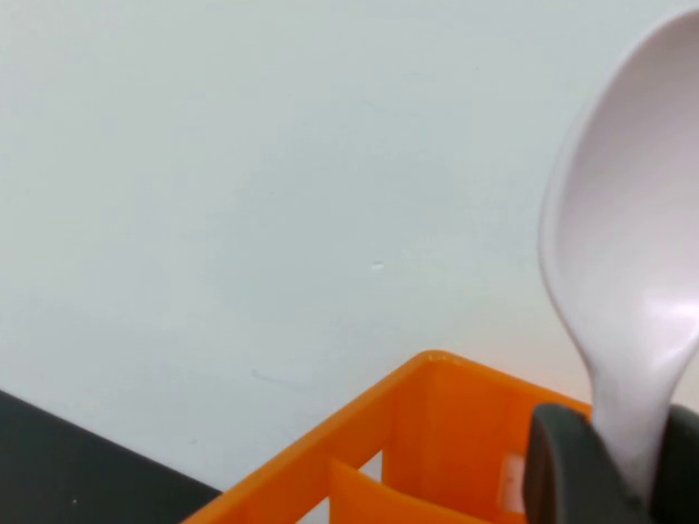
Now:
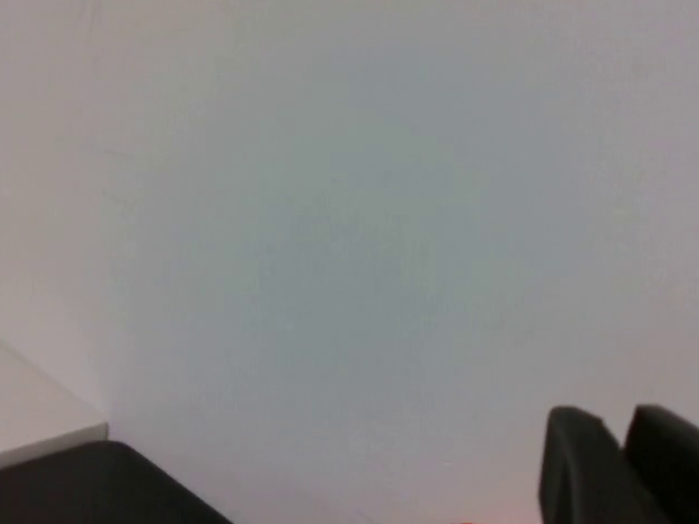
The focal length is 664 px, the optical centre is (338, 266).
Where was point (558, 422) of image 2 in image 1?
on the gripper
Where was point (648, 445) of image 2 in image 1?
on the gripper
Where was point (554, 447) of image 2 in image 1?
on the gripper
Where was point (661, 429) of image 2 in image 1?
on the gripper
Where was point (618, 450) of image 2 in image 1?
on the gripper
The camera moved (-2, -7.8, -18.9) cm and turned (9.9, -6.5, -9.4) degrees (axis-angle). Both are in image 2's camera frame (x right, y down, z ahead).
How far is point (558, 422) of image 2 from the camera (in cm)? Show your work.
Same point in image 1: it moves with the camera, so can't triangulate
Depth ≈ 10.8 cm
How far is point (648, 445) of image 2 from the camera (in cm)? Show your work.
Same point in image 1: it moves with the camera, so can't triangulate
Depth ≈ 11.0 cm
